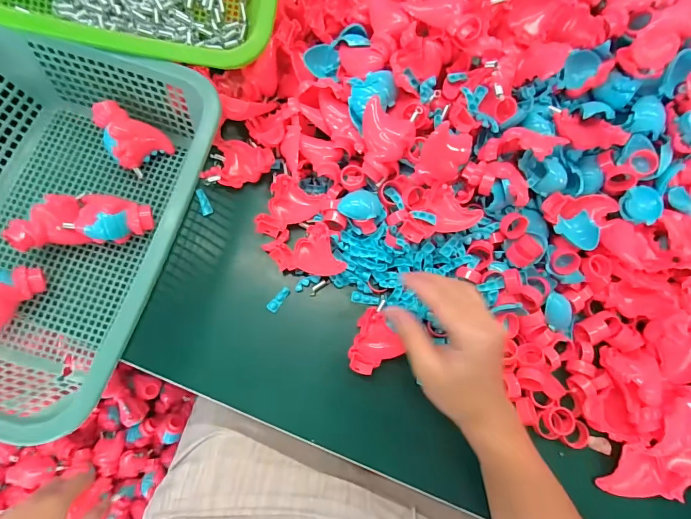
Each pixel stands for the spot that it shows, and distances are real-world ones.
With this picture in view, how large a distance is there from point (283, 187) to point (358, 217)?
9.2 cm

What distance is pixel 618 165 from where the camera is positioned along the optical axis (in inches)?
14.73

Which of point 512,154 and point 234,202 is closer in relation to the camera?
point 512,154

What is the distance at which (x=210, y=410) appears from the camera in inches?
17.90

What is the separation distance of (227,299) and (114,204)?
0.152 meters

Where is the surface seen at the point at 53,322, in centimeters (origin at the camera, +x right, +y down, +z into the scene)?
(-30.1, 6.4, 38.3)

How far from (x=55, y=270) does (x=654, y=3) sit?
668 mm

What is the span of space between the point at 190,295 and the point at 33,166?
0.766 feet

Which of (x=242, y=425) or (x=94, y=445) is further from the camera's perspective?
(x=94, y=445)

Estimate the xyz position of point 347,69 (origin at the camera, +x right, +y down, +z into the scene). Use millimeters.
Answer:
(3, -207, 406)

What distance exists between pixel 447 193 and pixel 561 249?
0.133 metres

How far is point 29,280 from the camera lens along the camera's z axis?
365 mm

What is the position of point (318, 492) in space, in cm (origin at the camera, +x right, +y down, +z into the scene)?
(-2.8, 23.9, 38.3)

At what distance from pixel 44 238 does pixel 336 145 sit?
30.5cm

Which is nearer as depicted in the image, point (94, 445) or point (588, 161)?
point (588, 161)

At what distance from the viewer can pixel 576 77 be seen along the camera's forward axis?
0.401 m

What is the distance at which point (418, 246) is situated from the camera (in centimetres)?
38.9

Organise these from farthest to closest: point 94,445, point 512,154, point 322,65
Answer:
point 94,445
point 322,65
point 512,154

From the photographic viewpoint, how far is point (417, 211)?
38.4 centimetres

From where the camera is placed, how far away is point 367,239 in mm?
395

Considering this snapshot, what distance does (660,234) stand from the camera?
39.4 centimetres

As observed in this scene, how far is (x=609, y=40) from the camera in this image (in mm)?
385

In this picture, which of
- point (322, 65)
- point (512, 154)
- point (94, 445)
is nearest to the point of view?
point (512, 154)
